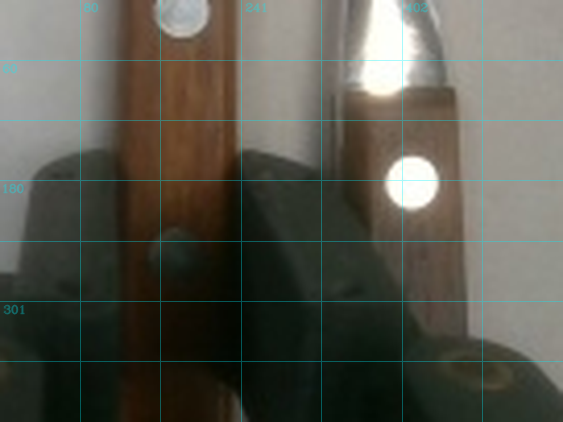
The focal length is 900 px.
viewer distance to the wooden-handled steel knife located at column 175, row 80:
9 cm
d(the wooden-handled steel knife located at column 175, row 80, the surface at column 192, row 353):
3 cm
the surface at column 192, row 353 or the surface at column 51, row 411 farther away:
The surface at column 192, row 353
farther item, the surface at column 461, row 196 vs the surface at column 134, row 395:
The surface at column 461, row 196
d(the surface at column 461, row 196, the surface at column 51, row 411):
6 cm
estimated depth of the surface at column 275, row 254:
8 cm
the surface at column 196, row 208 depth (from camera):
9 cm
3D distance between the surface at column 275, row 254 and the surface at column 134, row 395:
2 cm
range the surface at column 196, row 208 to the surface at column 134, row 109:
1 cm
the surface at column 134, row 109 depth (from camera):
9 cm
